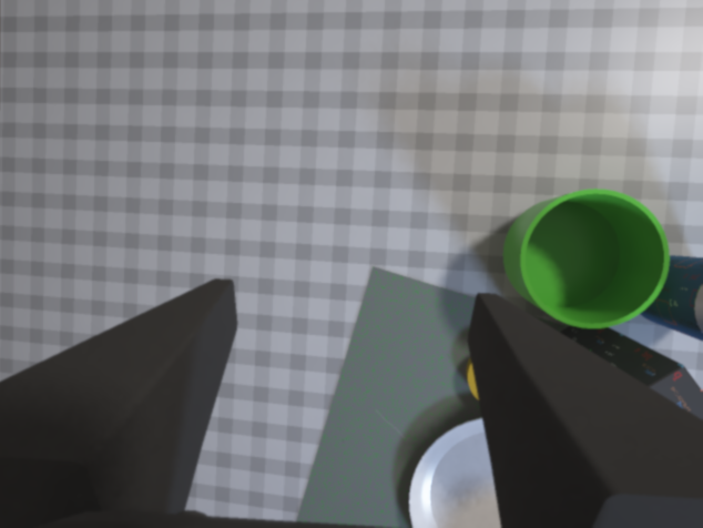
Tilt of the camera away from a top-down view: 9°
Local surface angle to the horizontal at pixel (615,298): 90°
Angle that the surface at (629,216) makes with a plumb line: 0°
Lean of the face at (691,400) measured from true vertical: 90°
